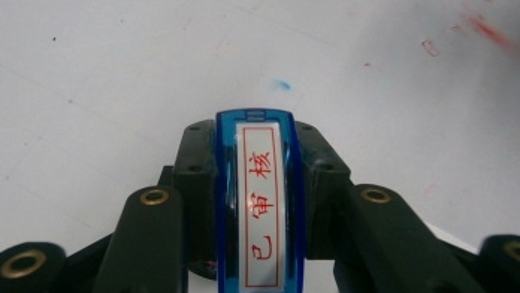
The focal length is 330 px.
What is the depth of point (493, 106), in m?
0.203
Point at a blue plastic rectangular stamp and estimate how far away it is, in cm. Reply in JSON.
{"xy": [259, 181], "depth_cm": 8.8}
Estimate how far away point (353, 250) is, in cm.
7.6
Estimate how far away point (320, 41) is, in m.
0.223
